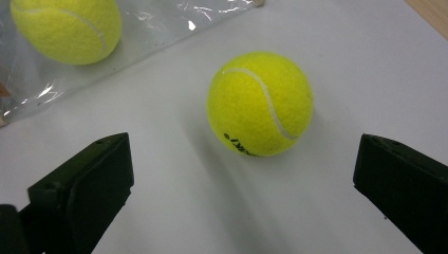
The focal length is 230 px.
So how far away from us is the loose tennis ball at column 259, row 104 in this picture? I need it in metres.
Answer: About 0.119 m from the camera.
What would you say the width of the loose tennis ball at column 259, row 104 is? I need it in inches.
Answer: Probably around 2.4 in.
